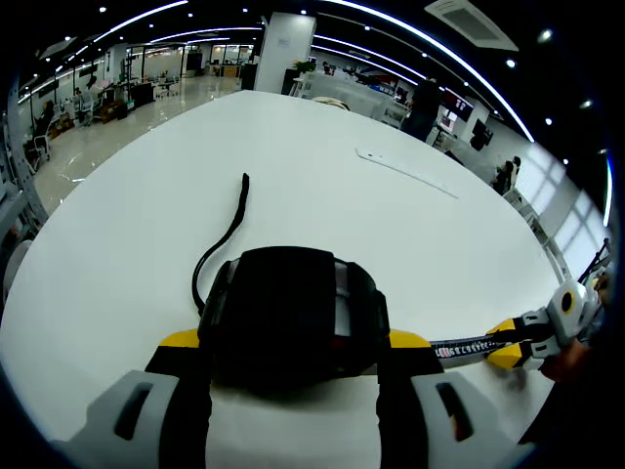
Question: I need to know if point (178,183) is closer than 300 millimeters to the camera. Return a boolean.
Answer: true

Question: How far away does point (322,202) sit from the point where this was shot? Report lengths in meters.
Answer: 0.240

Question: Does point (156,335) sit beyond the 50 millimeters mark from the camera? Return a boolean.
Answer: true

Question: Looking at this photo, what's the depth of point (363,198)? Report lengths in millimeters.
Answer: 271

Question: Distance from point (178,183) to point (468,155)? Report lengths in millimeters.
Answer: 1993

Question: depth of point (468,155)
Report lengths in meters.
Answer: 1.252

